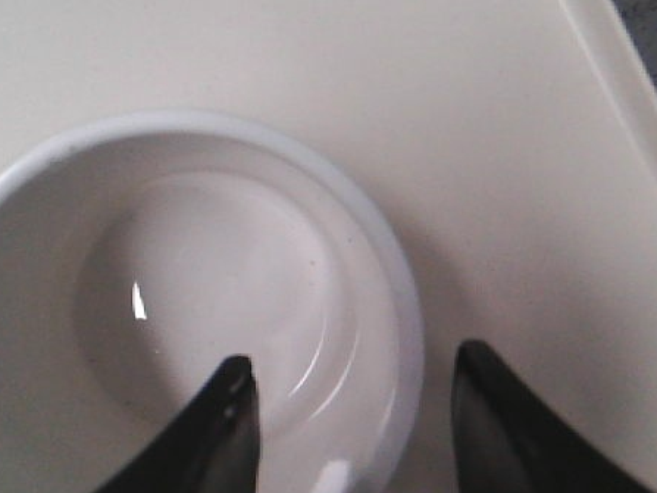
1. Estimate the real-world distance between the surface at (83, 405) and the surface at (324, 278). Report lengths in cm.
roughly 7.3 centimetres
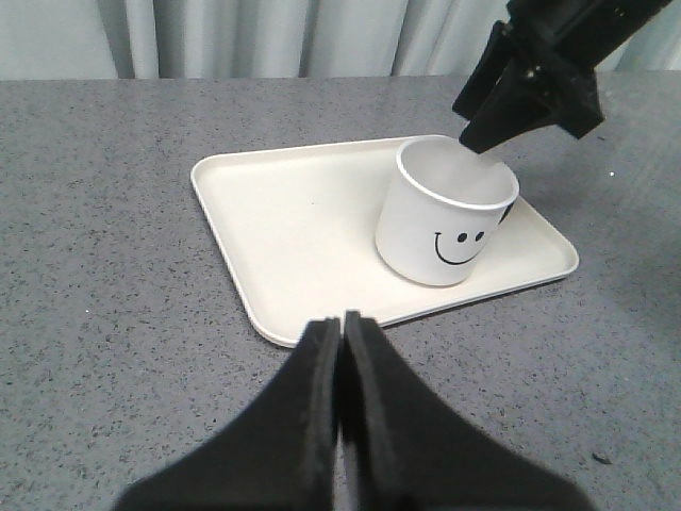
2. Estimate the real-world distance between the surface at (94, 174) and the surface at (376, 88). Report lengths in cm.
roughly 37.2 centimetres
